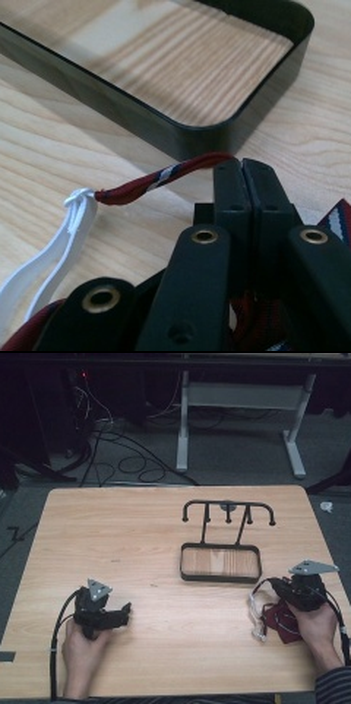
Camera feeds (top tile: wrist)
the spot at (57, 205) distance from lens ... 14.7 cm
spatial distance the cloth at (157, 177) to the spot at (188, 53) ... 8.8 cm
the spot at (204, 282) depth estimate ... 5.8 cm
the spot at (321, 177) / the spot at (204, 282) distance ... 10.1 cm
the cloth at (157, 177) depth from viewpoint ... 12.1 cm
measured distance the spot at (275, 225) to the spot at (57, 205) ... 10.4 cm
